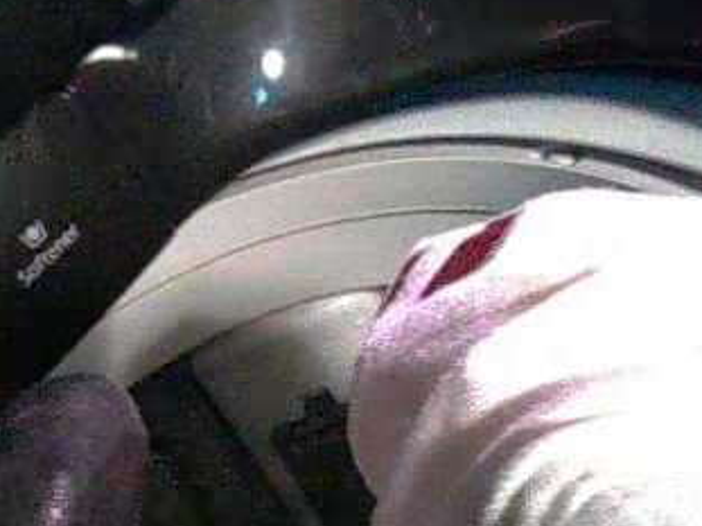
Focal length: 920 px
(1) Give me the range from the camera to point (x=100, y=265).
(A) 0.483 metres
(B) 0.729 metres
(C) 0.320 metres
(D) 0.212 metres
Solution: C
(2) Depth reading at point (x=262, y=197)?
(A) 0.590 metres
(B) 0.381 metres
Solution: B
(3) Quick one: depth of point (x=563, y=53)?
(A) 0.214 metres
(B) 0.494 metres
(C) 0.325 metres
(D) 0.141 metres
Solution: C
